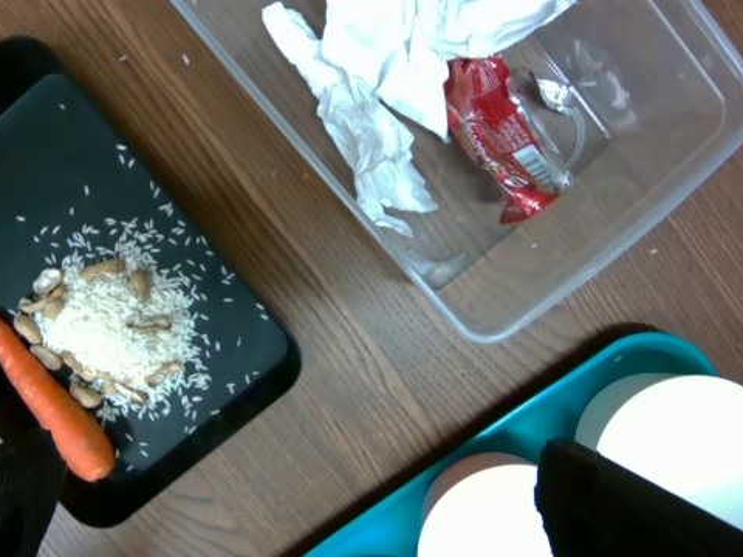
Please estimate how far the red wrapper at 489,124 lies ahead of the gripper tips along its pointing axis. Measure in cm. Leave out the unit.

25.0

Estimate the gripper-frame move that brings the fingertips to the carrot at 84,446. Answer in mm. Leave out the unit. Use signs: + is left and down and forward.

(141, 169, 174)

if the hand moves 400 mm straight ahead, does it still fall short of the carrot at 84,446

no

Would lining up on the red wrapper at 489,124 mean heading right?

yes

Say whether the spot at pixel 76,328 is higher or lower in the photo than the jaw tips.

higher

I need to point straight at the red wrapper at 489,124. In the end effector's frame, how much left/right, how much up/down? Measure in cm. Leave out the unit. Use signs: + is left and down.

(-11.7, -2.2)

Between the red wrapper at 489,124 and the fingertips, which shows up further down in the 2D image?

the fingertips

